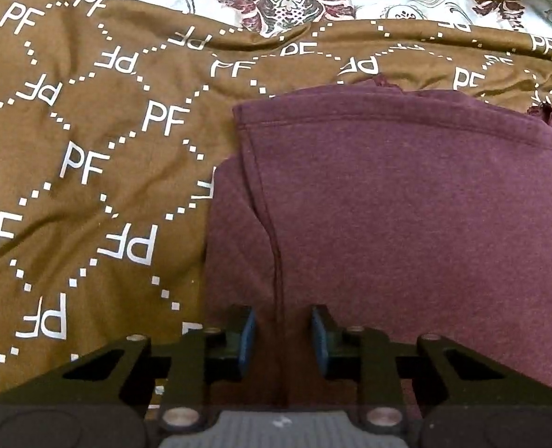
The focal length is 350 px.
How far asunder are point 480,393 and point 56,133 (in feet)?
0.804

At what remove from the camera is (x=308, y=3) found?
0.320 m

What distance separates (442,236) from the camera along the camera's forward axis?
18.0cm

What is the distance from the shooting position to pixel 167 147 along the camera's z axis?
0.231m

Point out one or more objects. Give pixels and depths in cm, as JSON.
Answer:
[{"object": "brown blanket", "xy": [45, 168], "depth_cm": 17.6}, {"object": "flowery pillow", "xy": [284, 4], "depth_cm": 31.5}, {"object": "purple shirt", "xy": [443, 225], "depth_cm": 18.3}]

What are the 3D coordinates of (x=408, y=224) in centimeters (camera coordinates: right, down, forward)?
(7.4, 0.0, 18.3)

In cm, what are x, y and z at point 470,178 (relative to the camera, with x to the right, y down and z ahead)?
(12.4, -3.0, 19.6)

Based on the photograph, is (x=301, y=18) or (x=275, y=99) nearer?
(x=275, y=99)

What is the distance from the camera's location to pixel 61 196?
0.181 metres

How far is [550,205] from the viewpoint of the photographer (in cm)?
19.2

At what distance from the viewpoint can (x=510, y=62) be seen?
245mm

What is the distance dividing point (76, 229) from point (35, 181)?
0.040 m

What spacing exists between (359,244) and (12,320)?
0.192m

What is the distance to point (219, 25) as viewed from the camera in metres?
0.265

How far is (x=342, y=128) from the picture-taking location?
214 mm

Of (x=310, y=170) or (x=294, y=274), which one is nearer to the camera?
(x=294, y=274)

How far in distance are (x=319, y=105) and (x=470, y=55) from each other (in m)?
0.166

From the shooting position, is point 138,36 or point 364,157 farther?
point 138,36
